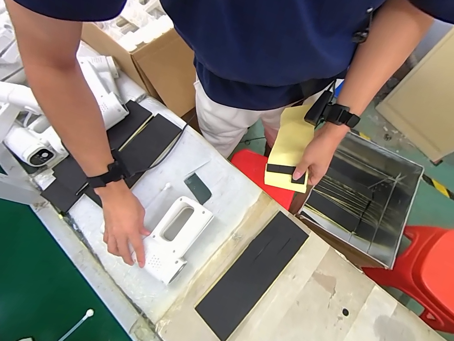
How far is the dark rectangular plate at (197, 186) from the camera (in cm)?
58.9
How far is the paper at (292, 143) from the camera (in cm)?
53.3
